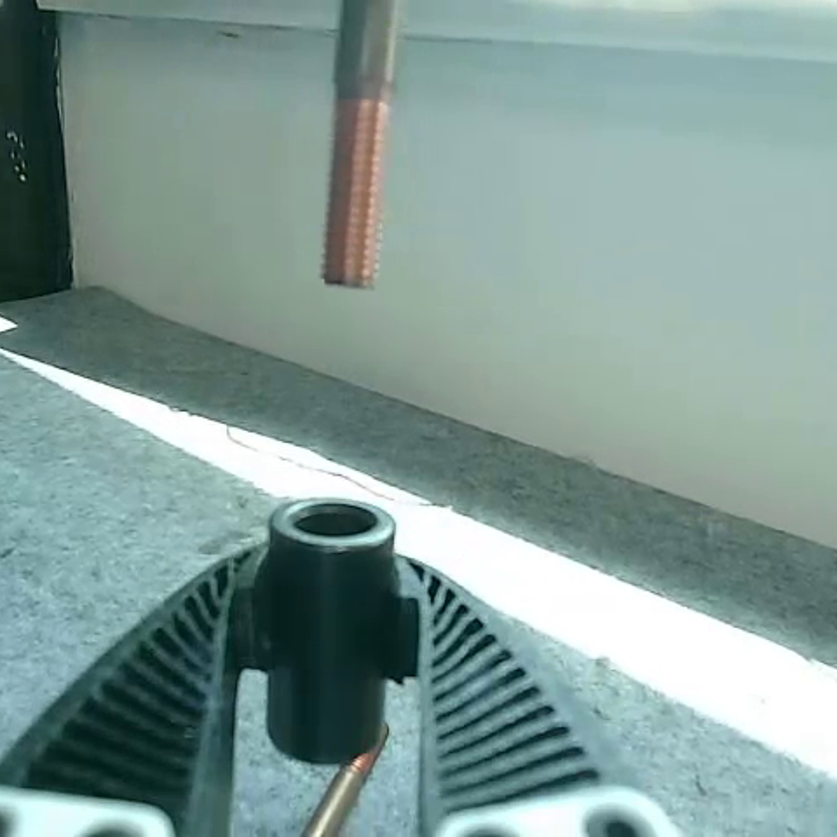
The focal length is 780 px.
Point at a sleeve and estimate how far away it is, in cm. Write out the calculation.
Location: (321, 630)
Edges: (328, 764), (338, 500)
Size in the image = √((338 - 328)² + (764 - 500)²) = 264 px
Physical size ≈ 4.0 cm
Depth = focal length × physical size / size in the image = 780 × 4.0 / 264 = 11.8 cm
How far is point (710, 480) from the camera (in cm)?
46.6
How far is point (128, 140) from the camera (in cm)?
67.3
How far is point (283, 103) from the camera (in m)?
0.566
